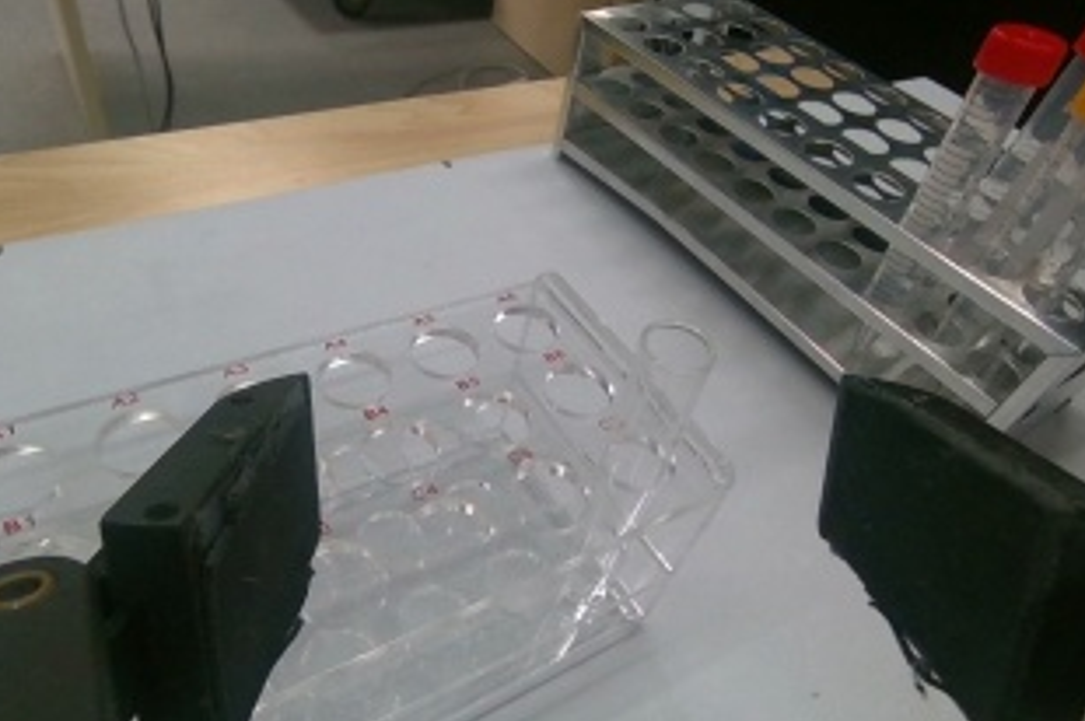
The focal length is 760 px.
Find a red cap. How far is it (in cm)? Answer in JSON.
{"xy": [1020, 54], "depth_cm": 21.6}
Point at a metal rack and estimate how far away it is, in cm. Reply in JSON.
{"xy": [747, 138], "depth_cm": 29.4}
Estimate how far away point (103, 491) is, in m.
0.149
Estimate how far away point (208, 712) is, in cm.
6.9
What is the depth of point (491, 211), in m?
0.356
